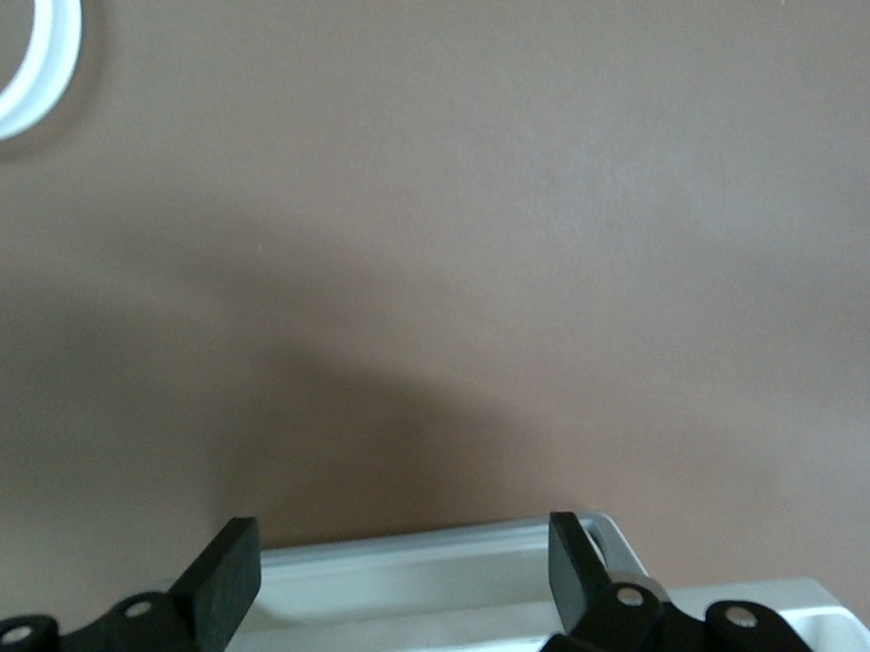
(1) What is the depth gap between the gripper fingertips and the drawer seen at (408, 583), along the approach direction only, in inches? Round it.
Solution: 7
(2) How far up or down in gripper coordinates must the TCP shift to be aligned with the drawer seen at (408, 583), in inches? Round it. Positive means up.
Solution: -5
